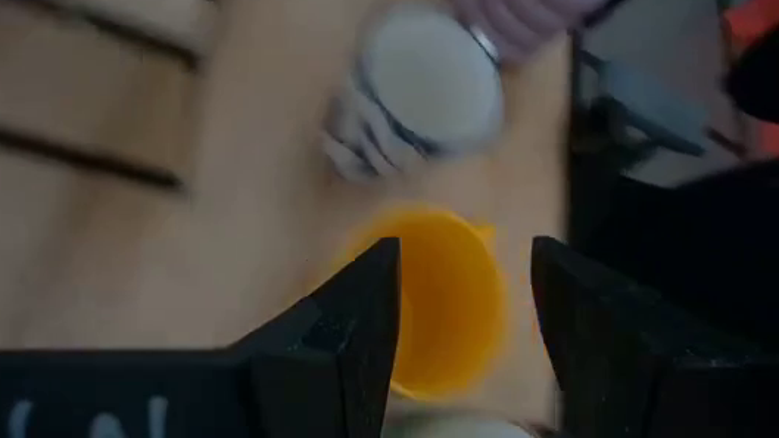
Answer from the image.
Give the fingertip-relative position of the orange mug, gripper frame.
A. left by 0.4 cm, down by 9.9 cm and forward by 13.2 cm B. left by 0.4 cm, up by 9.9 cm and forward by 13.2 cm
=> A
